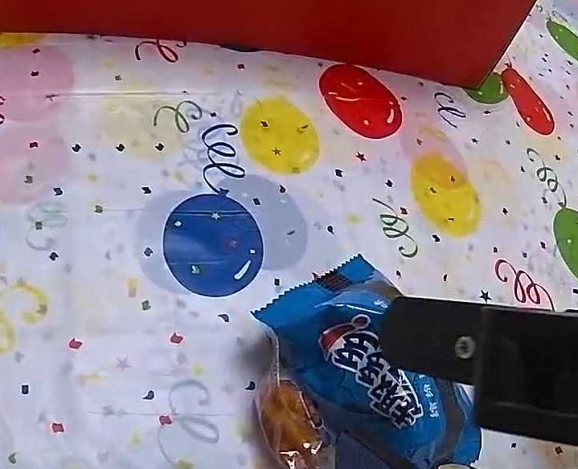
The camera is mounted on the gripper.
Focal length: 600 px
Estimate the distance from the camera to the orange packet located at (289, 430).
A) 28.5 centimeters B) 18.0 centimeters
Answer: B
Report the depth difference of point (224, 146) with respect to the blue packet located at (365, 365).
A) 4.5 centimeters B) 7.4 centimeters
Answer: B
how much further back is point (218, 110) compared to point (34, 380)
A) 9.1 centimeters B) 1.2 centimeters C) 2.3 centimeters D) 4.6 centimeters
Answer: A
Range to point (177, 220)?
A) 23.2 centimeters B) 11.4 centimeters
Answer: A
Distance from the blue packet located at (365, 365) to point (177, 220)?
A) 9.4 centimeters B) 18.4 centimeters
Answer: A
